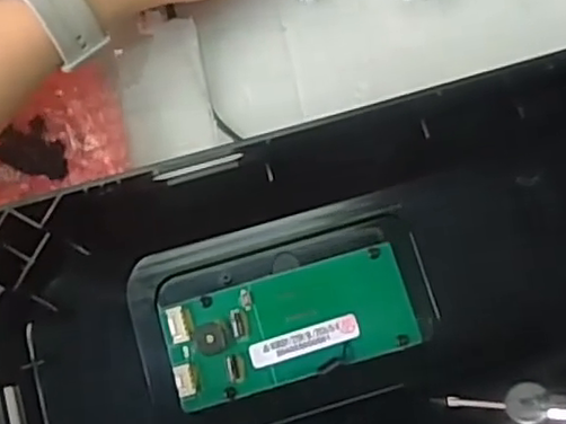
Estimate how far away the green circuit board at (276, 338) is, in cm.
32.6
